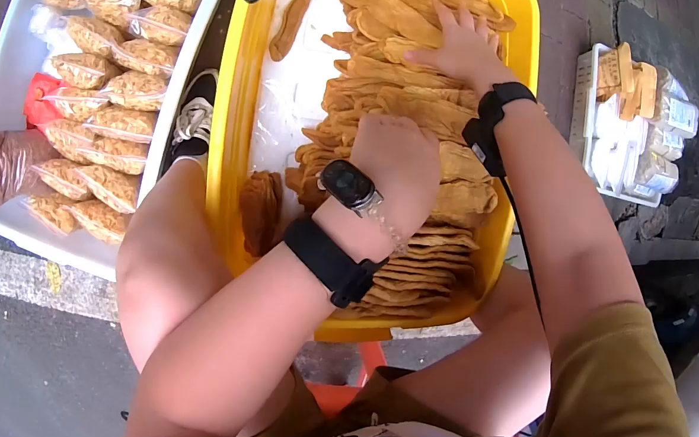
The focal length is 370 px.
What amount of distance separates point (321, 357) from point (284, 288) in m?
0.875

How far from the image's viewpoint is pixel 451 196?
48.8 centimetres

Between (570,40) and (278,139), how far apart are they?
2.684ft

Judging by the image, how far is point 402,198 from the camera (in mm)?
225

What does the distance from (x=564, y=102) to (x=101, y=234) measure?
1080 millimetres

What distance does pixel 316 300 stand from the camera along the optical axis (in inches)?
8.46

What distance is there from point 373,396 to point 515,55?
21.44 inches

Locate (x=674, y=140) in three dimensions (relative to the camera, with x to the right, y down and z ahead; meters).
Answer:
(0.907, -0.209, 0.696)

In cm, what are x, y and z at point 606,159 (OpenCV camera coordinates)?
(62.6, -13.9, 71.9)

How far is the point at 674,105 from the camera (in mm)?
606

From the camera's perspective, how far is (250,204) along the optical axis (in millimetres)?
531

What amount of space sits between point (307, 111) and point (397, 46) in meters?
0.190

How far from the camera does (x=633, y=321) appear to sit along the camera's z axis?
17.4cm

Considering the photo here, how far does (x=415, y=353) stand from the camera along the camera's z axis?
3.546ft

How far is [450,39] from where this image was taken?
38.0 cm

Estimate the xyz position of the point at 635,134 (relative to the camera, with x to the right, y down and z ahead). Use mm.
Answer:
(735, -210, 704)

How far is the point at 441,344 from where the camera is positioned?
3.535ft
